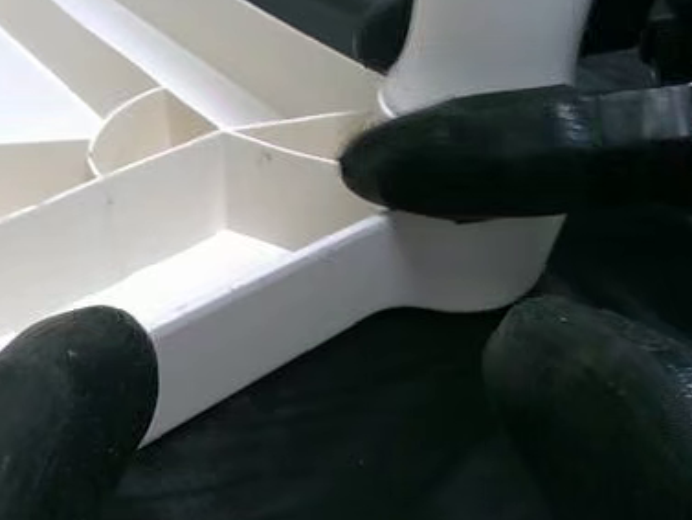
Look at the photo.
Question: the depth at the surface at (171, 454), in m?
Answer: 0.154

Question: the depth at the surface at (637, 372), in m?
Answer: 0.076

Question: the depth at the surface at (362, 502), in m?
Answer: 0.150

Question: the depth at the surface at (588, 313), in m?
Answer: 0.092

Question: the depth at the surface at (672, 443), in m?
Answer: 0.068

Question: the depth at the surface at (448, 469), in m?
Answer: 0.157

